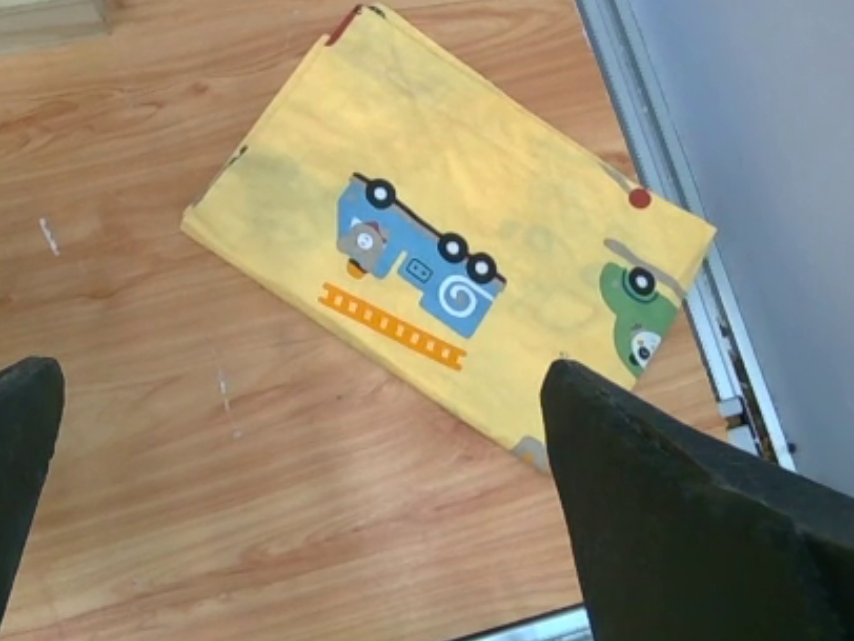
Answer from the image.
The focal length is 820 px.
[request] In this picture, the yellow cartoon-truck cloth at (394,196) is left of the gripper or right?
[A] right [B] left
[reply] A
